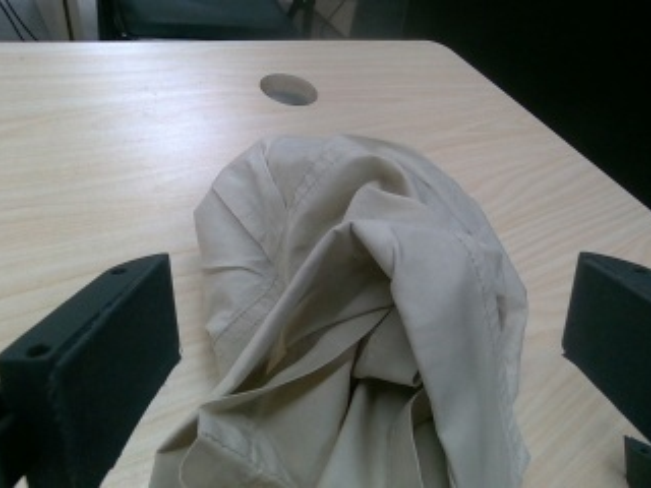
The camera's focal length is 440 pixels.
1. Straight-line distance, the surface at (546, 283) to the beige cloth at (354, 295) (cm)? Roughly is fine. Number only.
21
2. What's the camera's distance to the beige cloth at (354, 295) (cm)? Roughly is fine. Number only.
12
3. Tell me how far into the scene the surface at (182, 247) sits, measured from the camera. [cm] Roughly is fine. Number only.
24
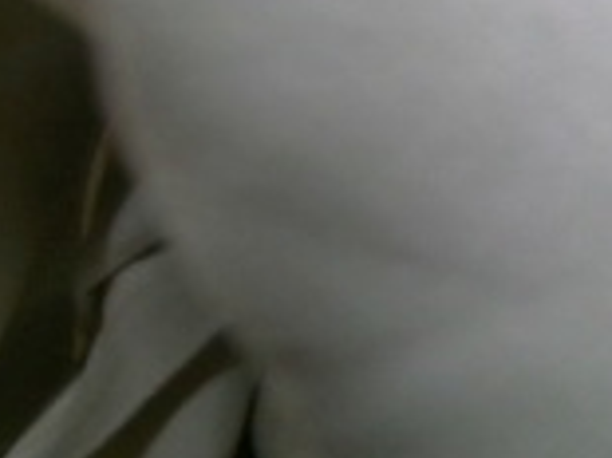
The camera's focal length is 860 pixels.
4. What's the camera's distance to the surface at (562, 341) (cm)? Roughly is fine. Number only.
5
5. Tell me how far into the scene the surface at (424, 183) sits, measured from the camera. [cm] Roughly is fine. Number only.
5
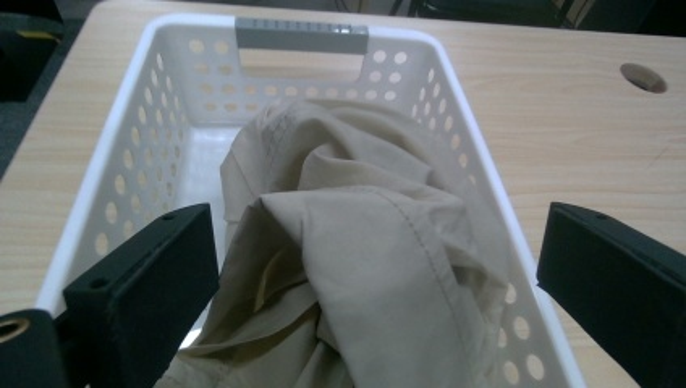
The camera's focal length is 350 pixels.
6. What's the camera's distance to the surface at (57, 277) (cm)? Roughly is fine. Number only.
11
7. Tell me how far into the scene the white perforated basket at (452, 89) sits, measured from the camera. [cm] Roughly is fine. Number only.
20
